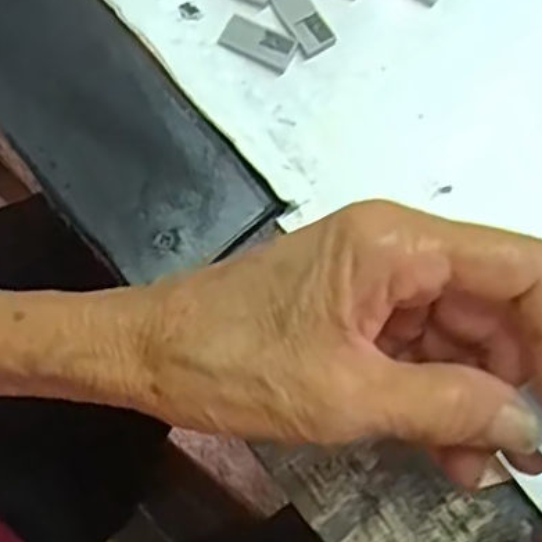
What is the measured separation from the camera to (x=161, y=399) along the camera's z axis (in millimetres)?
197

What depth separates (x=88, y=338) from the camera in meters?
0.201

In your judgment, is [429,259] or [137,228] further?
[137,228]

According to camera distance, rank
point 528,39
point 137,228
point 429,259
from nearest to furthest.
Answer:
point 429,259 → point 137,228 → point 528,39

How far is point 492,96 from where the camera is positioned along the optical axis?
0.945ft

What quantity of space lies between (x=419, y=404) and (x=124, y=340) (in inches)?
2.95

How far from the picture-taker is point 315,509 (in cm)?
26.3

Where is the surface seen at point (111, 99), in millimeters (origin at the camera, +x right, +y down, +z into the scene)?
(-56, -60, 267)

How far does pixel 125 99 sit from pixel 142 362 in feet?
0.362

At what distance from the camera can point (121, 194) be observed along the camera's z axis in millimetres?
268

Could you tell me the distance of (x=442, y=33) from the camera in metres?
0.293

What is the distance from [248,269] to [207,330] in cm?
1.8

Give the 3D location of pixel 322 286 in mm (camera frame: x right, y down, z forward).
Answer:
(12, 4, 188)

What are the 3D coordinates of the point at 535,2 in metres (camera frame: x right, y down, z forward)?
(0.101, -0.102, 0.297)

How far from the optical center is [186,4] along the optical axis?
291 millimetres

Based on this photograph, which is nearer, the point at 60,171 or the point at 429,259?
the point at 429,259

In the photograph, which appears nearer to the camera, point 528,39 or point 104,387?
point 104,387

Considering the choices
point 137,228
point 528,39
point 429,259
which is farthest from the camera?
point 528,39

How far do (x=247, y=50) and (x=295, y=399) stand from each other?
0.152m

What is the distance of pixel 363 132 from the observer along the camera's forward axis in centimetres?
28.5

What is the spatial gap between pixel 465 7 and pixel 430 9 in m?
0.013

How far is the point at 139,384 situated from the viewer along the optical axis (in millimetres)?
198

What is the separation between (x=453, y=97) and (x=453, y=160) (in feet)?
0.078
